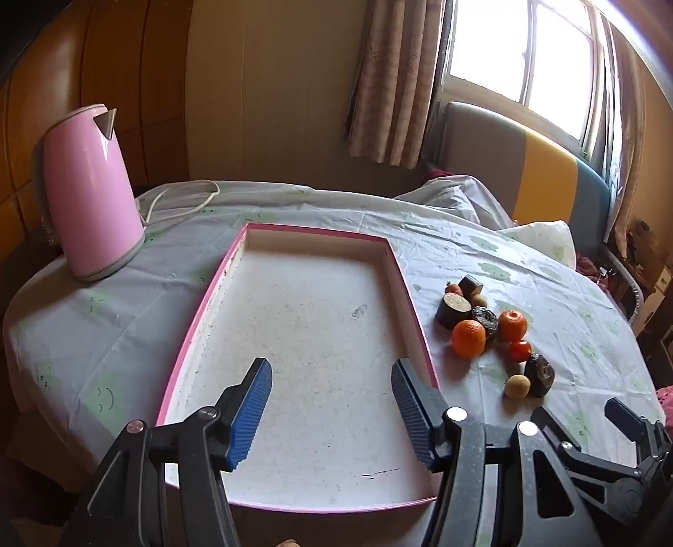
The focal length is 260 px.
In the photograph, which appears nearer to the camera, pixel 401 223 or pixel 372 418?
pixel 372 418

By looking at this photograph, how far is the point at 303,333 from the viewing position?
23.2cm

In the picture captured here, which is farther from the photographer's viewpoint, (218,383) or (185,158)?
(185,158)

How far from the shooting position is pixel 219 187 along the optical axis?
48.9 centimetres

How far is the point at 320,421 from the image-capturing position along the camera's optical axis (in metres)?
0.171

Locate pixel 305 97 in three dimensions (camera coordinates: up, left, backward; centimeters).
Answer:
(99.0, 12.9, -102.8)

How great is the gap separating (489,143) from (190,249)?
115.6cm

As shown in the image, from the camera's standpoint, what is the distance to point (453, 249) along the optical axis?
1.308ft

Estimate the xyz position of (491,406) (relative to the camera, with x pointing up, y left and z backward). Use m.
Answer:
(-0.104, -0.149, -0.189)

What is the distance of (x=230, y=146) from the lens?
1270mm

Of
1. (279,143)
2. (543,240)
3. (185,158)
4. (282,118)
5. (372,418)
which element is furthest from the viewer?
(185,158)

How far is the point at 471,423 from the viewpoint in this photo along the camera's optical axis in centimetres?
6.6

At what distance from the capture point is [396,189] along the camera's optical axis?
123.2 centimetres

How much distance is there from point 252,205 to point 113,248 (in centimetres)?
24.9

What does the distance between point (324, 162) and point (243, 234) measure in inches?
44.32

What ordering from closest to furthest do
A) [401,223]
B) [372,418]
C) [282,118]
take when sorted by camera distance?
[372,418]
[401,223]
[282,118]

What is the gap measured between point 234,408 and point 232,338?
149 millimetres

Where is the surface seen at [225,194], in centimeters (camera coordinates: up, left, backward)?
(18.9, 20.0, -43.9)

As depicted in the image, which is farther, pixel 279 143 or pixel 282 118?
pixel 279 143

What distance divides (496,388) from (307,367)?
18.6 cm

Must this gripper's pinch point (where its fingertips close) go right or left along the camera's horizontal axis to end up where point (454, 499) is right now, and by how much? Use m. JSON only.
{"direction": "right", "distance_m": 0.029}

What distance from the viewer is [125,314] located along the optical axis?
218 millimetres

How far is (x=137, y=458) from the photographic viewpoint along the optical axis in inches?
1.89

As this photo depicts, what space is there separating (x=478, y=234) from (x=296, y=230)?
1.242ft

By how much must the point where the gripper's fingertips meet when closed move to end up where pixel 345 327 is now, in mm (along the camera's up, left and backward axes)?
(3, -14, -113)

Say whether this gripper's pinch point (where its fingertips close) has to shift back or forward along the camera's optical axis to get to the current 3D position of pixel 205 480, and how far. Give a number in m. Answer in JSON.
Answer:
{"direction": "back", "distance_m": 0.084}

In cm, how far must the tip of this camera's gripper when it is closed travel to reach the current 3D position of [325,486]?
9.0
